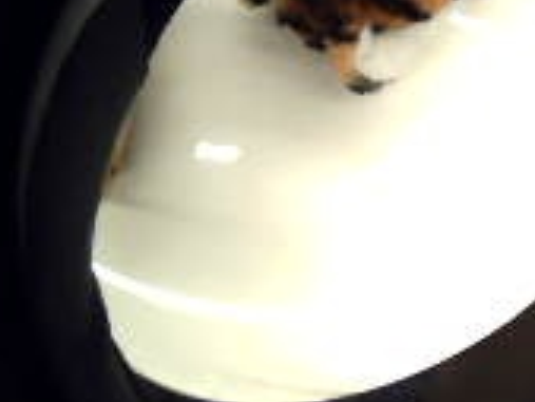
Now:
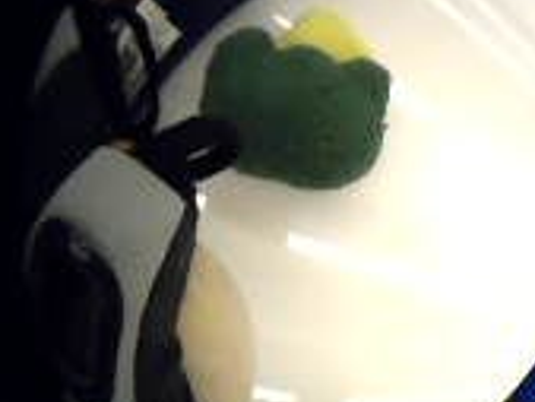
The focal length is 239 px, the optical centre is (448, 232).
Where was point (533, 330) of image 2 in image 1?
out of view
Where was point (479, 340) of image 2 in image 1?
[520, 71]
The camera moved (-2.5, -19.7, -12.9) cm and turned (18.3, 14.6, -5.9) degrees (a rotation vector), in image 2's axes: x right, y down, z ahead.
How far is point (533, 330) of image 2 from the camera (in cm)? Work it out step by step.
In image 1: out of view, so can't triangulate
Depth ~ 36.5 cm
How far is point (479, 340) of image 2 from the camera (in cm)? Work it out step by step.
In image 1: (520, 71)
Lens distortion: too large to triangulate
Depth ~ 29.9 cm
